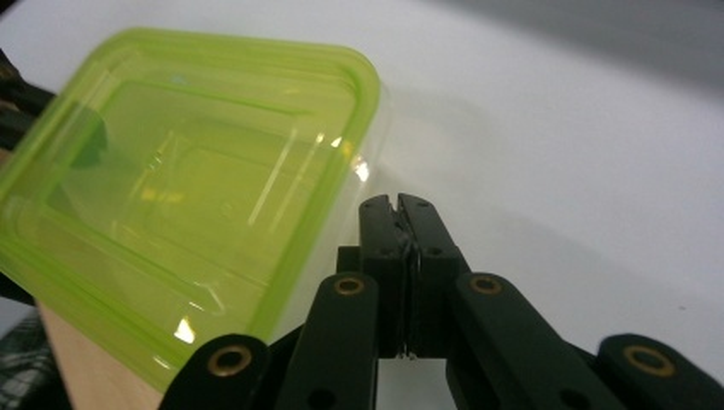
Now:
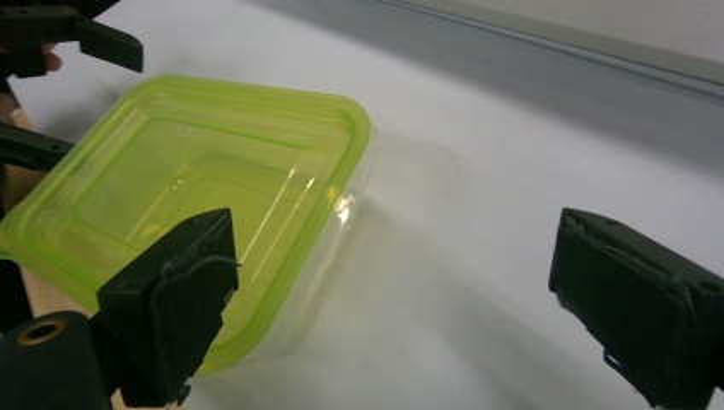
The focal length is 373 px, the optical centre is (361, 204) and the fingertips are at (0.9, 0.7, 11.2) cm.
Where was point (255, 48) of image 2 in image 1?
out of view
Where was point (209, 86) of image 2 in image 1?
[184, 36]
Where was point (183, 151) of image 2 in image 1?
[163, 114]
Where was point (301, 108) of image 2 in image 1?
[296, 61]
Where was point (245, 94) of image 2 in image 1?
[228, 46]
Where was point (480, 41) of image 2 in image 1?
out of view
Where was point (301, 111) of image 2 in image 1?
[297, 66]
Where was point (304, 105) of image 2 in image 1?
[300, 57]
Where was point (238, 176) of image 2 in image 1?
[229, 143]
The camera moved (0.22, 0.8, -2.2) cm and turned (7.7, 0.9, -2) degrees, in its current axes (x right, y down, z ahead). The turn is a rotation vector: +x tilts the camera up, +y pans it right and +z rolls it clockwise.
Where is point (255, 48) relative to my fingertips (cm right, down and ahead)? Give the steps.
In image 1: out of view, so can't triangulate
Depth by eye ≈ 28.2 cm
Right of the camera = (x − centre x) × depth ÷ focal length = (255 − 361) × 28.2 ÷ 373 = -8.0 cm
Down from the camera = (y − centre y) × depth ÷ focal length = (48 − 204) × 28.2 ÷ 373 = -11.8 cm
Offset = (right, down, depth) − fingertips = (-8.0, -11.8, 28.2) − (0.9, 0.7, 11.2) = (-8.9, -12.5, 17.0) cm
Between the fingers? no
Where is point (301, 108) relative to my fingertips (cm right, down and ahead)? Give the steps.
In image 1: (296, 61)
Lens distortion: small
Without the rotation = (296, 61) rotated by (-7.7, -0.9, 2) degrees = (297, 114)
Shift in y = 114 − 108 = 6 px, too small to triangulate
Depth by eye ≈ 18.3 cm
Right of the camera = (x − centre x) × depth ÷ focal length = (301 − 361) × 18.3 ÷ 373 = -2.9 cm
Down from the camera = (y − centre y) × depth ÷ focal length = (108 − 204) × 18.3 ÷ 373 = -4.7 cm
Offset = (right, down, depth) − fingertips = (-2.9, -4.7, 18.3) − (0.9, 0.7, 11.2) = (-3.8, -5.4, 7.1) cm
Between the fingers? no
